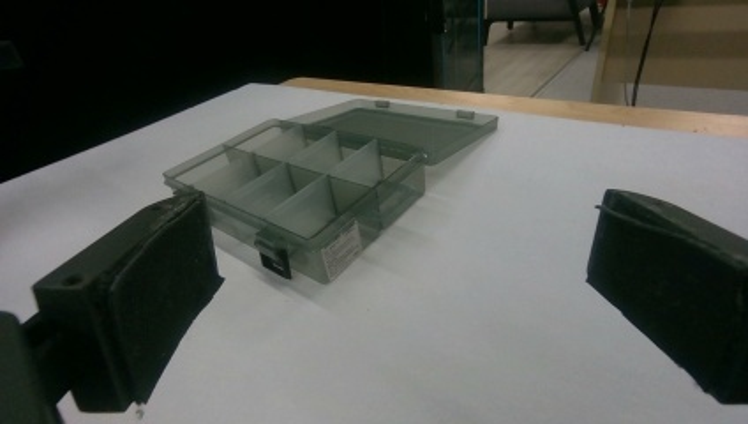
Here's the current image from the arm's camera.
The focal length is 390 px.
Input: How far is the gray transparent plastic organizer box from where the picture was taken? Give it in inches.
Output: 11.3 in
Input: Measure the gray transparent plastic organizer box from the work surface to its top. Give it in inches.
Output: 1.7 in
